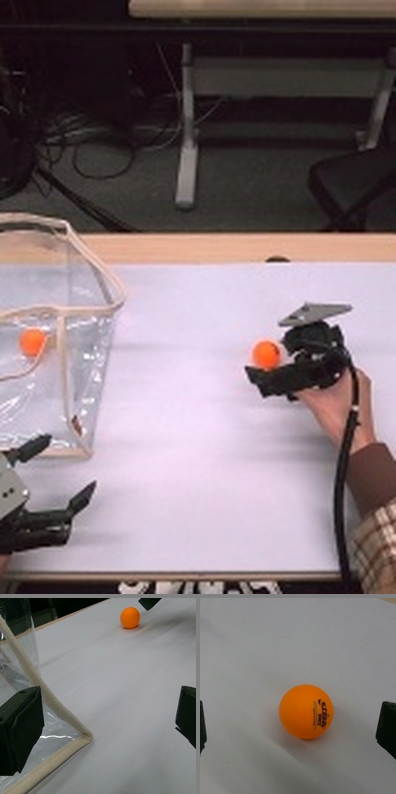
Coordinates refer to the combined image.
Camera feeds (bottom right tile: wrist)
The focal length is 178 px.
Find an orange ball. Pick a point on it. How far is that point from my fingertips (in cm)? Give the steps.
Where the fingertips would meet: at (289, 706), depth: about 11.2 cm
Orange ball: at (305, 711), depth: about 11.4 cm
Ahead = object depth - fingertip depth = 11.4 - 11.2 = 0.2 cm
Right of the fingertips: about 1.0 cm
Down from the fingertips: about 0.4 cm
Total distance = sqrt(ahead^2 + right^2 + down^2) = sqrt(0.2^2 + 1.0^2 + 0.4^2) = 1.1 cm
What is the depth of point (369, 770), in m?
0.128
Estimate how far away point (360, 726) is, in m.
0.144
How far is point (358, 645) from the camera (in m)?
0.191
